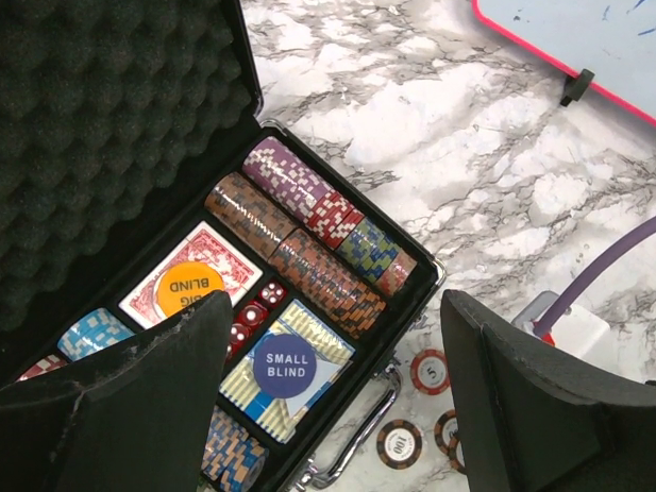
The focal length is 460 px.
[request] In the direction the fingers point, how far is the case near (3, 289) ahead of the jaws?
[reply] ~3 inches
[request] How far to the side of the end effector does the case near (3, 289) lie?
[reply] Left by 9 inches
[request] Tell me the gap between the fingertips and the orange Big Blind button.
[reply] ~9 inches
